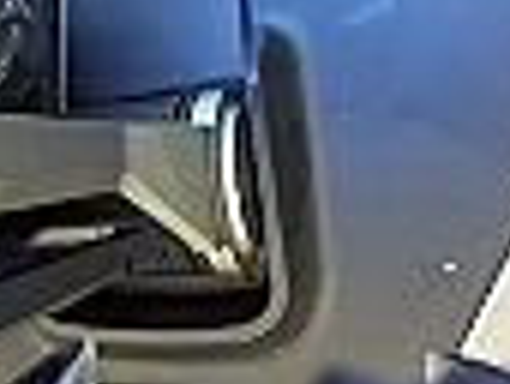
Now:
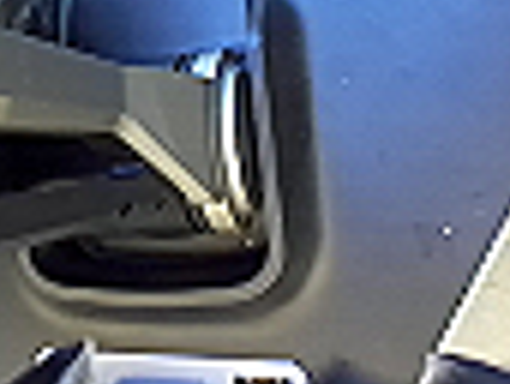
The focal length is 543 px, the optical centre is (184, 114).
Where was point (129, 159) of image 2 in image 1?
[132, 212]
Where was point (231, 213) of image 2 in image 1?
[231, 253]
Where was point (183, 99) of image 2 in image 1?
[183, 148]
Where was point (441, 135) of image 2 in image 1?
[440, 170]
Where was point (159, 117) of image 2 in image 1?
[159, 169]
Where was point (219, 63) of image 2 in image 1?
[218, 105]
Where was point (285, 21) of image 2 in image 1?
[282, 56]
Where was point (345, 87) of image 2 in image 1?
[344, 123]
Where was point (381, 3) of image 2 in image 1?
[378, 38]
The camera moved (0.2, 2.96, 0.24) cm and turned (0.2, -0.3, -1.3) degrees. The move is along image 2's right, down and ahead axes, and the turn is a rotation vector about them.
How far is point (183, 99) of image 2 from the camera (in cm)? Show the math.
In image 1: (183, 148)
Lens distortion: small
Without the rotation = (183, 148) rotated by (-0.2, 0.3, 1.3) degrees = (185, 150)
Shift in y = 150 - 99 = 51 px
Pixels from centre = 150 - 114 = 36 px
Depth = (focal length * move down - pixels from centre * move ahead) / shift = (543 * 2.96 - 36 * 0.24) / 51 = (1607.28 - 8.64) / 51 = 1598.64 / 51 = 31.3 cm
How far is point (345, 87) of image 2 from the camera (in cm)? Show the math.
In image 1: (344, 123)
Lens distortion: small
Without the rotation = (344, 123) rotated by (-0.2, 0.3, 1.3) degrees = (347, 129)
Shift in y = 129 - 87 = 42 px
Pixels from centre = 129 - 114 = 15 px
Depth = (focal length * move down - pixels from centre * move ahead) / shift = (543 * 2.96 - 15 * 0.24) / 42 = (1607.28 - 3.6) / 42 = 1603.68 / 42 = 38.2 cm
